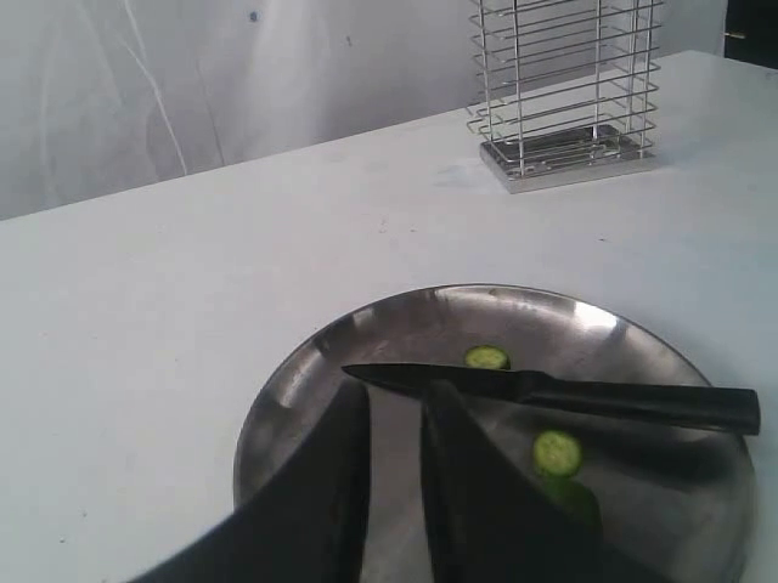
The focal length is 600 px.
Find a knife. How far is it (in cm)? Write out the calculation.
Position in the image: (584, 398)
Endpoints: (359, 379), (760, 413)
Apparent size = √((760 - 359)² + (413 - 379)²) = 402 px
Real size ≈ 20.8 cm
Distance = focal length × real size / apparent size = 600 × 20.8 / 402 = 31.0 cm
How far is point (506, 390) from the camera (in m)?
0.337
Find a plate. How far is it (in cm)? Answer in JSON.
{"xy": [402, 299], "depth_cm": 42.1}
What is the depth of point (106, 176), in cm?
80.0
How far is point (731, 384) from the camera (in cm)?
33.8
